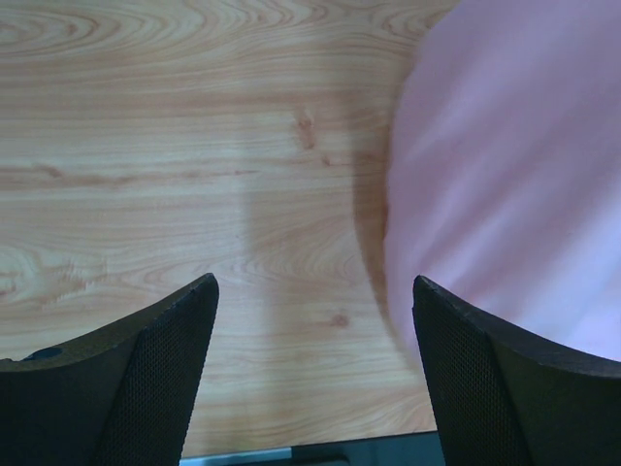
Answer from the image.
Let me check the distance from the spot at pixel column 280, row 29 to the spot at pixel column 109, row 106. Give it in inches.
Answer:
roughly 6.1 inches
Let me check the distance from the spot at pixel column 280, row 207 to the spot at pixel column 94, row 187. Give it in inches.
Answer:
roughly 6.1 inches
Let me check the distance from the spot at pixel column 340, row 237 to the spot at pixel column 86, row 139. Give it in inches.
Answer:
roughly 8.8 inches
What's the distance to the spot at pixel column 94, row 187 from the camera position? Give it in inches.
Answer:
roughly 12.2 inches
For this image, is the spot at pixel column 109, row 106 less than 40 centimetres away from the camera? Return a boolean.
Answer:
true
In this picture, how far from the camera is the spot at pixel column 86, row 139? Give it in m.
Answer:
roughly 0.305 metres
